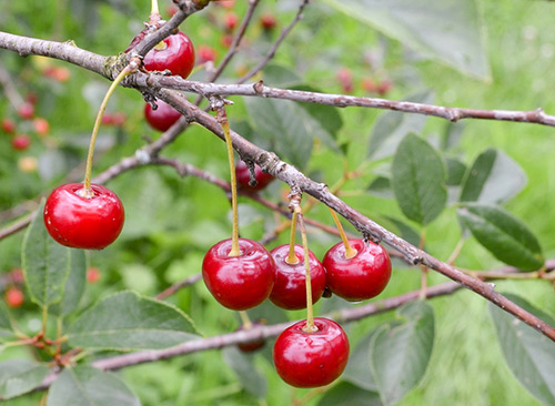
Q: What distance is the surface at (x=218, y=278) from the camera at, in centimetres? Digits only.
A: 24.8
Q: The cherry seen at (x=83, y=216) — depth, in centimetres? Digits only.
A: 24.7
Q: For this image, is the camera closer to the cherry stem seen at (x=233, y=181) or not, when compared with the serrated leaf seen at (x=131, y=324)?
A: Yes
Q: When you look at this photo, can you tell me which of the two, the surface at (x=508, y=190) or the surface at (x=494, y=234), is positioned farther away from the camera that took it?
A: surface at (x=508, y=190)
Q: the depth at the surface at (x=434, y=196), in centimetres? Digits only.
A: 33.9
Q: need distance the cherry seen at (x=83, y=216) to the cherry stem seen at (x=233, y=181)
Give it in centimetres. Digits only.
A: 4.2
